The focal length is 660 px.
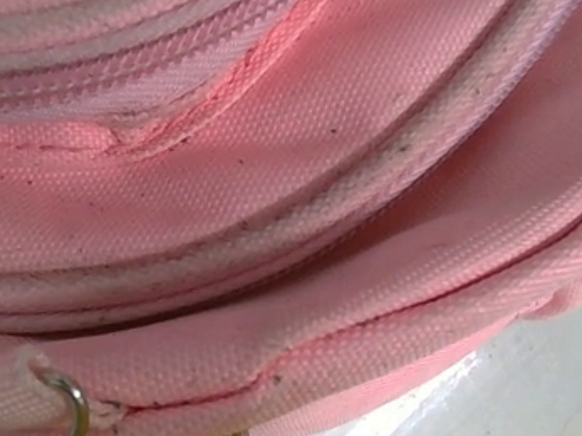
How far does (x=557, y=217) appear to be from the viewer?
0.354 ft

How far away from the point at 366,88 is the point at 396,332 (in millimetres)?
44

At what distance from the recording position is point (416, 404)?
0.224 metres

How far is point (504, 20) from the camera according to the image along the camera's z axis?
122 mm

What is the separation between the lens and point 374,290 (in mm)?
103

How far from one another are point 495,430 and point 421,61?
0.160 metres

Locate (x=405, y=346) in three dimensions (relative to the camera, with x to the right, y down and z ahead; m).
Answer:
(0.017, 0.020, 0.103)

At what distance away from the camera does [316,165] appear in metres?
0.118

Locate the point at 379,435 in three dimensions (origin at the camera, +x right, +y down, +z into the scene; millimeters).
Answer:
(29, 72, 218)

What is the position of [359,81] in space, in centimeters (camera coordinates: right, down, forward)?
(1.2, -2.4, 12.0)

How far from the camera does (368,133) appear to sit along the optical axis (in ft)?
0.390

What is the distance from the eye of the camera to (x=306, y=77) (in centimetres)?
12.2

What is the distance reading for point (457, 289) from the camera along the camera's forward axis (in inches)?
4.15

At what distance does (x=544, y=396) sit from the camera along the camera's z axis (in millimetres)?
243
